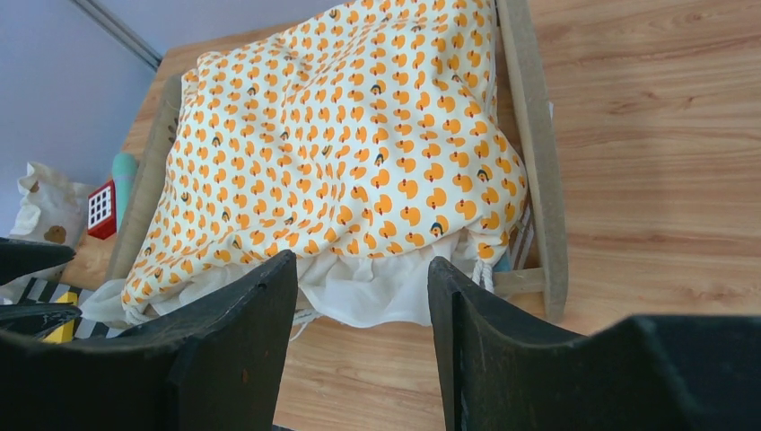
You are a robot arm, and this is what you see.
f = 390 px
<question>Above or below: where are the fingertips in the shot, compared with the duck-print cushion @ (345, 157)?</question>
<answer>Below</answer>
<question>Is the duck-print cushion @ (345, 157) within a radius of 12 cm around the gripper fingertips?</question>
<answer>No</answer>
